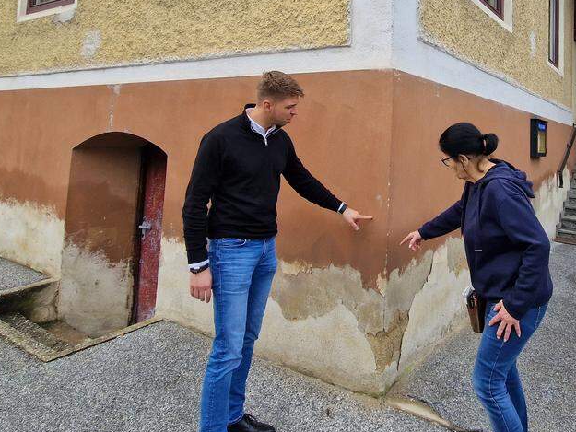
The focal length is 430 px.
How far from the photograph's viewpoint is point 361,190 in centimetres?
280

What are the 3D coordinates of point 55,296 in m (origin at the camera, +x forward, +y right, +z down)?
(5.27, -2.30, 0.82)

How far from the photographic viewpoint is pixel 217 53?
3655 mm

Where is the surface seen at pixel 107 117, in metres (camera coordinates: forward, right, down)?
(4.72, -1.66, -0.97)

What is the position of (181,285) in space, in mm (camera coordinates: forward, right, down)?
(3969, -825, 570)

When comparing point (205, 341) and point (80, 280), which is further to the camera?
point (80, 280)

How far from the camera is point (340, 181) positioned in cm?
293

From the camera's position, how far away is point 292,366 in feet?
10.6

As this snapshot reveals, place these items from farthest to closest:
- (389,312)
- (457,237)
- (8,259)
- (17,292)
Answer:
1. (8,259)
2. (17,292)
3. (457,237)
4. (389,312)

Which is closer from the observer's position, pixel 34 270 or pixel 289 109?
pixel 289 109

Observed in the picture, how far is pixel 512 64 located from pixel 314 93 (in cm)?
281

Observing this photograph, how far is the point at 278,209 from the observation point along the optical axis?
3282mm

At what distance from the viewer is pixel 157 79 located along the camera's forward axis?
4.19m

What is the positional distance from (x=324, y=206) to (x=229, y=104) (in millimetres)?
1389

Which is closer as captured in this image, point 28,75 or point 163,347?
point 163,347

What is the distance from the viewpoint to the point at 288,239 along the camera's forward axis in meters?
3.23

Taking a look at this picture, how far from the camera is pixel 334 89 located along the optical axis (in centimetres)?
294

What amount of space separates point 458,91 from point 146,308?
14.0 ft

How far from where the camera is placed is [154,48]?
13.9 feet

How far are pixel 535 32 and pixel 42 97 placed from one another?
6.02 metres

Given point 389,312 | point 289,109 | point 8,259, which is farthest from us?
point 8,259

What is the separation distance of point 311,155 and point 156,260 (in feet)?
10.0

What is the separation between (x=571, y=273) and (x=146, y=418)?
488cm
